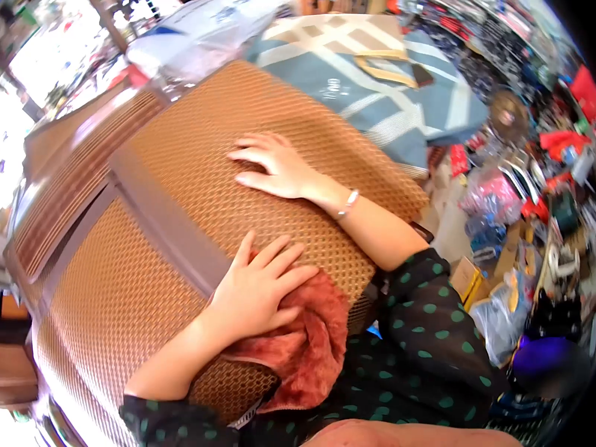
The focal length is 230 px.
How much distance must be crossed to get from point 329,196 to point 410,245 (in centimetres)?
14.3

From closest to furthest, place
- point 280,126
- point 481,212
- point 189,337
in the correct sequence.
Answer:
point 189,337 < point 280,126 < point 481,212

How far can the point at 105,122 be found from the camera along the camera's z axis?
1.243 feet

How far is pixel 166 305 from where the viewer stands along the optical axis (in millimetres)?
283

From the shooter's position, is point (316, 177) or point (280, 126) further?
point (280, 126)

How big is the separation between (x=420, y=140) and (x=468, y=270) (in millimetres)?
1090

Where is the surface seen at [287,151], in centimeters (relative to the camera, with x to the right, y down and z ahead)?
(-1.4, -11.1, 34.1)

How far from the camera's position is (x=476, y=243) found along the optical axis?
4.726 ft

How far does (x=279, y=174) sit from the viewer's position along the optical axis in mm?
330

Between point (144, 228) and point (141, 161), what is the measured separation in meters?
0.128

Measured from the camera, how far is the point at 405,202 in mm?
360

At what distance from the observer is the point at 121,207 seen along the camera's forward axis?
331mm

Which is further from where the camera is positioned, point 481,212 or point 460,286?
point 481,212

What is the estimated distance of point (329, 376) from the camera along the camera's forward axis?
0.227 m

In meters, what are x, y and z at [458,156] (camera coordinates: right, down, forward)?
(0.833, -0.338, 0.924)

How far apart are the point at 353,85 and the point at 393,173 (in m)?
0.254

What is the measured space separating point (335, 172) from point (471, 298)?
1.204 m

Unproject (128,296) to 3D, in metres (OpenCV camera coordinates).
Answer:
(-0.265, 0.118, 0.277)

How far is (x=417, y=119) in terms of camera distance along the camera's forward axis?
0.394m

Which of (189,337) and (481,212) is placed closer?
(189,337)

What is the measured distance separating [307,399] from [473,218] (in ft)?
6.306

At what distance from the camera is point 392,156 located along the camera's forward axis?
391 millimetres

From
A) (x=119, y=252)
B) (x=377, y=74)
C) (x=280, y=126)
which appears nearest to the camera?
(x=119, y=252)
